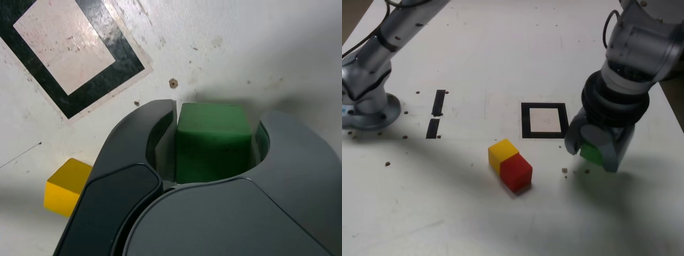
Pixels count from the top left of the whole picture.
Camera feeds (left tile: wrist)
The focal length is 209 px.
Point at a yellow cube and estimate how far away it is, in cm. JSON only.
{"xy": [67, 186], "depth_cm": 20.3}
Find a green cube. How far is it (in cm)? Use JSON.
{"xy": [213, 144], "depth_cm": 10.6}
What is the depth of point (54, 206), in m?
0.214
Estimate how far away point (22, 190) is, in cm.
27.1
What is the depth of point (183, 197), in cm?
6.1
